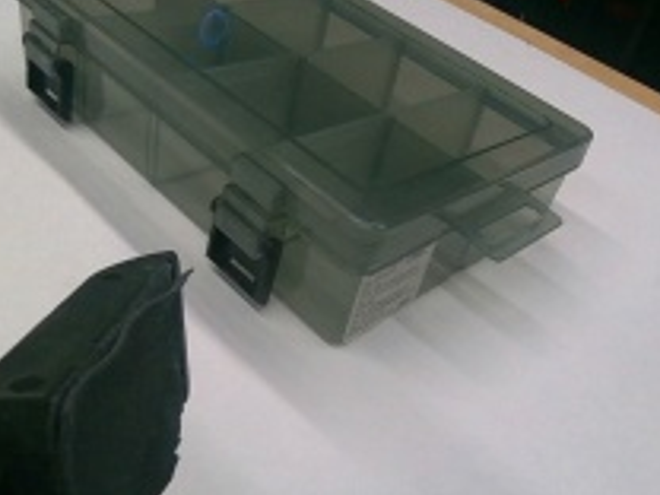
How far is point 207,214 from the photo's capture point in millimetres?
235

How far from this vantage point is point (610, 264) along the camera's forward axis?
0.28m

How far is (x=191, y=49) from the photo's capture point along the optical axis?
0.29m

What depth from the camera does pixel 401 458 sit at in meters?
0.18

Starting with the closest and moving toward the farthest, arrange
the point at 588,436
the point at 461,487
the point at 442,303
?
the point at 461,487 → the point at 588,436 → the point at 442,303

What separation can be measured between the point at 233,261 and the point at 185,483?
0.237 ft

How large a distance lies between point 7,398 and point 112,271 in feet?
0.09

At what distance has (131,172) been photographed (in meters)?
0.26

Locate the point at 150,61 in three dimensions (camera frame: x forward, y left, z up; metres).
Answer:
(0.231, 0.058, 0.061)

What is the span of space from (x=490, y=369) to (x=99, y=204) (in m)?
0.14

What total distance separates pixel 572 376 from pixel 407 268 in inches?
2.67

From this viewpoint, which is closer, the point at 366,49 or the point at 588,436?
the point at 588,436

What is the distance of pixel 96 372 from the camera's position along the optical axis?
6.8 centimetres

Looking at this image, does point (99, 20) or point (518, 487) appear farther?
point (99, 20)

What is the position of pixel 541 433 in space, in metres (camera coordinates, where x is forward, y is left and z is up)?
(0.199, -0.063, -0.055)

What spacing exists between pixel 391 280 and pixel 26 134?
152 millimetres

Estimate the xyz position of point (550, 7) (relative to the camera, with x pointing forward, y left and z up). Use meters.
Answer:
(2.017, -0.663, 0.717)

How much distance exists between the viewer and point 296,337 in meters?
0.21

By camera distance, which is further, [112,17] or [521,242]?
[112,17]

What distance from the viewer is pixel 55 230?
8.93 inches

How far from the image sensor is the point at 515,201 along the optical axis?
0.23 metres

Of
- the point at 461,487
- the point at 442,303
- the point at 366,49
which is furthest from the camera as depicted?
the point at 366,49
